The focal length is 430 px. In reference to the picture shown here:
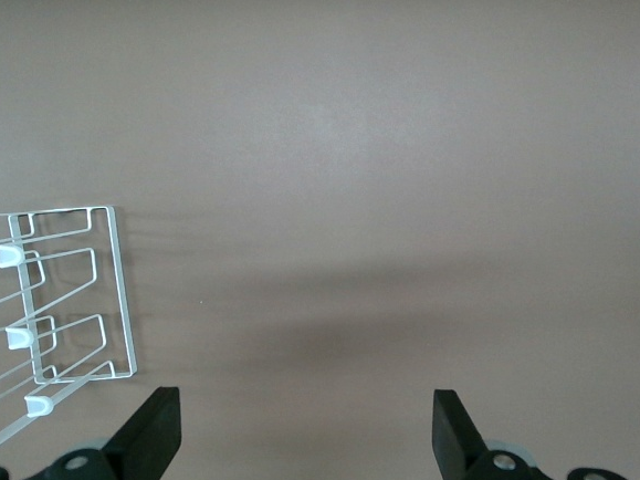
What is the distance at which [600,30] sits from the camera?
48.8 centimetres

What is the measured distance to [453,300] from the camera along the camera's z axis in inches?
21.19

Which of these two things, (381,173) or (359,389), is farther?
(359,389)

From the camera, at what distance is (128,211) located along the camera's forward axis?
0.552 meters

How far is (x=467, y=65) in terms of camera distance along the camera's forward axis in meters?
0.503

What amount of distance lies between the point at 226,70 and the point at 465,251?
371 mm

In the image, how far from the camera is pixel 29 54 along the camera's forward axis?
536 millimetres

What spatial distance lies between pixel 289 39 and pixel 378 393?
0.459 meters

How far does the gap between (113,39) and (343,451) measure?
1.975ft

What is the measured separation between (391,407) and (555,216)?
1.053 ft

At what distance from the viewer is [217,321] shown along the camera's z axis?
1.844ft

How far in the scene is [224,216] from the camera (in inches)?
21.44

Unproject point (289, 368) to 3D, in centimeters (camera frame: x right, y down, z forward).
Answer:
(-4.0, 16.8, 56.4)

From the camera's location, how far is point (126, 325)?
1.865 feet

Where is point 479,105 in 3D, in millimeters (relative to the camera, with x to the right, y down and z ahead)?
(193, -163, 508)

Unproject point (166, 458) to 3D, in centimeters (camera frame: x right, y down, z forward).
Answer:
(-4.9, 7.0, 13.9)

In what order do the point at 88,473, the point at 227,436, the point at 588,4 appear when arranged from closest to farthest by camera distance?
the point at 88,473 → the point at 588,4 → the point at 227,436

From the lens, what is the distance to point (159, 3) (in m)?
0.518

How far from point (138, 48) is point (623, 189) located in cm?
62.0

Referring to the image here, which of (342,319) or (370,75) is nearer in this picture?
(370,75)

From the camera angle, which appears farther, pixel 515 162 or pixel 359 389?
pixel 359 389

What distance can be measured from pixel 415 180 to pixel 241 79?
24.6cm

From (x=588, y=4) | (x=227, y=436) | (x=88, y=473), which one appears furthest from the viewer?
(x=227, y=436)
